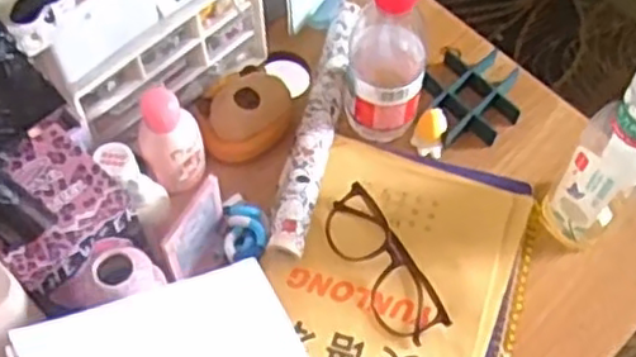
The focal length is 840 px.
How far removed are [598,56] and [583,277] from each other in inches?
49.05

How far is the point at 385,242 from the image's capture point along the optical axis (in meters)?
0.673

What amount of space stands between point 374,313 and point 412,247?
6.7 centimetres

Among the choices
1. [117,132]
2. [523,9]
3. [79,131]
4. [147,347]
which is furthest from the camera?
[523,9]

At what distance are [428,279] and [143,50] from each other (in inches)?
11.23

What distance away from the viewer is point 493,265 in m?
0.675

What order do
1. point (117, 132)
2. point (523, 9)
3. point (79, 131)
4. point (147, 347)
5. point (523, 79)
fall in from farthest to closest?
point (523, 9), point (523, 79), point (117, 132), point (79, 131), point (147, 347)

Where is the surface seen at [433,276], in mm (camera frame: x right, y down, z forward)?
(95, 80, 675)

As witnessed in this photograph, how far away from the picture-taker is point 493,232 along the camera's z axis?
68.9 centimetres

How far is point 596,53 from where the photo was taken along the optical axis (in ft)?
5.946

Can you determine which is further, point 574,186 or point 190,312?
point 574,186

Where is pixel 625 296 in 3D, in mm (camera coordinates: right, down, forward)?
(257, 99, 679)

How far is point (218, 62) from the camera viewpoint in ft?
2.506

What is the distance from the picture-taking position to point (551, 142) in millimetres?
738

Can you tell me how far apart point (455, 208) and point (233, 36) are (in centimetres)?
24.0

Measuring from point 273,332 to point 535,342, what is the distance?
8.57 inches

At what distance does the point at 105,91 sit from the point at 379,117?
0.714 feet

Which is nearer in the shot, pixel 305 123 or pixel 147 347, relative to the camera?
pixel 147 347

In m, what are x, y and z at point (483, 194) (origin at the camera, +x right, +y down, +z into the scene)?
(0.140, 0.014, 0.703)

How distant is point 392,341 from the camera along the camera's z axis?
645 millimetres

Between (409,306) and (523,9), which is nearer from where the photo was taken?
(409,306)

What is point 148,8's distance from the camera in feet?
2.103

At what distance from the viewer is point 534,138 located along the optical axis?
29.30 inches
